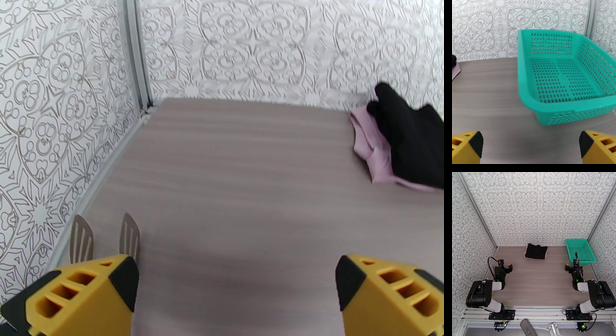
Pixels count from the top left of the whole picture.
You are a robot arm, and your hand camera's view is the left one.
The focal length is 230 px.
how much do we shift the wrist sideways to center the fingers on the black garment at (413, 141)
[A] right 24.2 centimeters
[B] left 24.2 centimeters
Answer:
[A]
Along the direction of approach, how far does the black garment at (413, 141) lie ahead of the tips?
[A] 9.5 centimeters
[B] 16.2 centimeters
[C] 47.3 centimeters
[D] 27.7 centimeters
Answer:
[B]
